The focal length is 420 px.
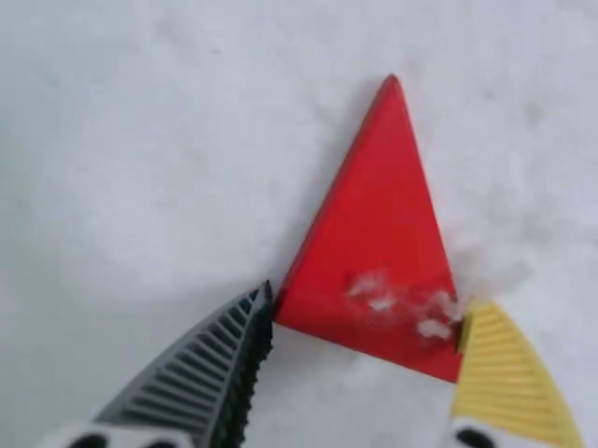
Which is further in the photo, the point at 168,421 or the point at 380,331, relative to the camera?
the point at 380,331

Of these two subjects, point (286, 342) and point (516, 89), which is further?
point (286, 342)

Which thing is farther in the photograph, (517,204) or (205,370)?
(517,204)

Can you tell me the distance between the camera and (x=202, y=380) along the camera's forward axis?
3.42 inches

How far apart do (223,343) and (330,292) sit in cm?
3.1

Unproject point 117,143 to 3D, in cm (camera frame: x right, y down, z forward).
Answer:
(-4.5, -2.0, 10.6)

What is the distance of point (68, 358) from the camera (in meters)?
0.135

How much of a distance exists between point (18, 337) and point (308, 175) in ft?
0.342

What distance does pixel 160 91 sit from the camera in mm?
101

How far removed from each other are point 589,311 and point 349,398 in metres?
0.077

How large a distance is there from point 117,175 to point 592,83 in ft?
0.388

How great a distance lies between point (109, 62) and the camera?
98mm

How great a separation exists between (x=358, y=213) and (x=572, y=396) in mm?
101

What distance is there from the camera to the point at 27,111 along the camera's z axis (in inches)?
4.06

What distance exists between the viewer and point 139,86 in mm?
100

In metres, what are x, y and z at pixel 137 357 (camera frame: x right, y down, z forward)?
(-0.051, 0.042, 0.134)

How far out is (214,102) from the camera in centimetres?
10.2

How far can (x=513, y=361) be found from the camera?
9.6cm

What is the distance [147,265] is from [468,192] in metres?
0.090

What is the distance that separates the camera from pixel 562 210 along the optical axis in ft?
0.366

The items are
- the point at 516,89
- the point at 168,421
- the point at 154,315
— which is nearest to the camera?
the point at 168,421

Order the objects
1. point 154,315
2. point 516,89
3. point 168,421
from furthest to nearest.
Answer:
point 154,315
point 516,89
point 168,421

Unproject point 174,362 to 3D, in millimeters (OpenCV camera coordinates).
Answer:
(-26, 29, 89)
